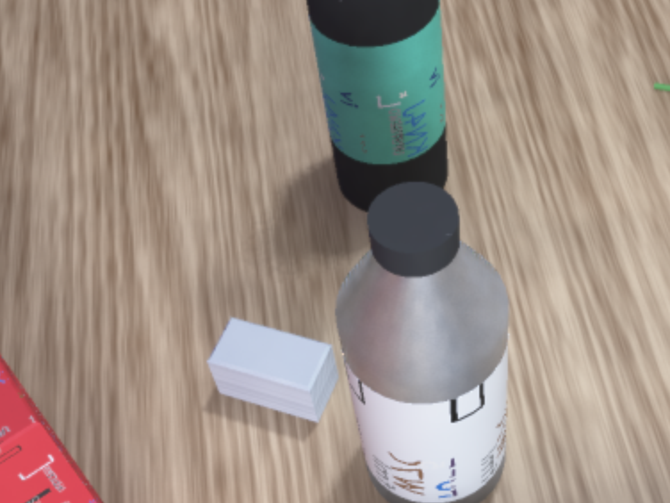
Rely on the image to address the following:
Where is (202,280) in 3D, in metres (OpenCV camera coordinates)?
(-0.068, 0.015, 0.556)

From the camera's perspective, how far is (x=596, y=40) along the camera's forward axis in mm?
631

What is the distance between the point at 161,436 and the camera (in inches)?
19.76

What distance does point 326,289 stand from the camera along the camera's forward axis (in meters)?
0.543

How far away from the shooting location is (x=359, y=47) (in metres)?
0.479

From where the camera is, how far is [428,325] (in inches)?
14.25

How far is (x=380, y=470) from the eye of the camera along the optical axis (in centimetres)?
44.5

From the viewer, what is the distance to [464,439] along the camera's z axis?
40.9 centimetres

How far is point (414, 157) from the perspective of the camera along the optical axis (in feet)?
1.761

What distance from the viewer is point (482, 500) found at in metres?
0.461
